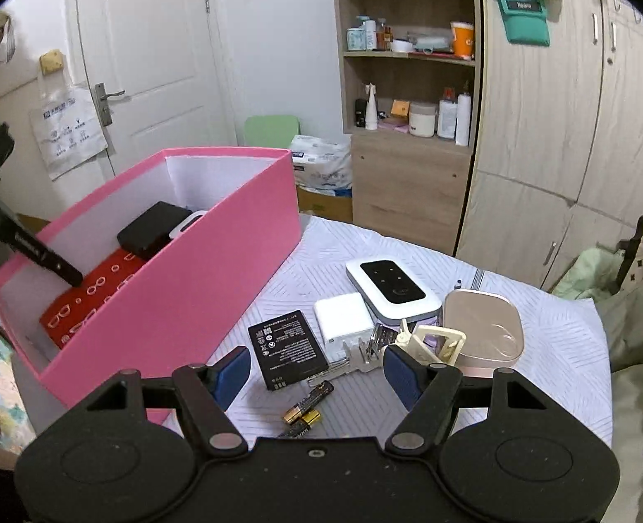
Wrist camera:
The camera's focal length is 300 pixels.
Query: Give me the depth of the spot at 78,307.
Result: It's about 252 mm away.
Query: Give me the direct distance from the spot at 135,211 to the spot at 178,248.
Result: I'd say 221 mm.
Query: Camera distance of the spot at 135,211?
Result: Roughly 344 mm.
